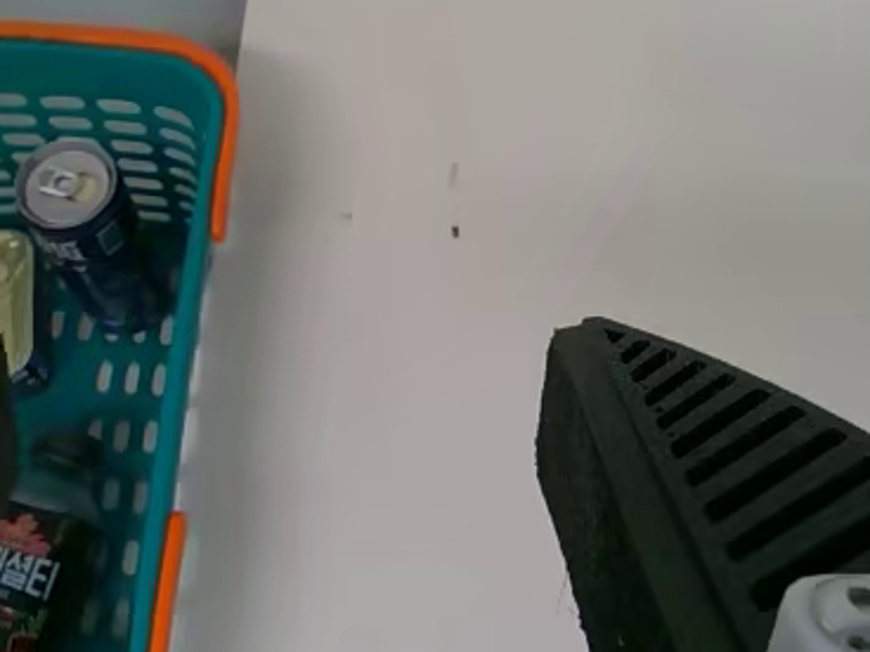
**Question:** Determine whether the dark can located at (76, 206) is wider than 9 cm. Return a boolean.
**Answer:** False

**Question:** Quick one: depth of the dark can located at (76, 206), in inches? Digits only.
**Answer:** 19.0

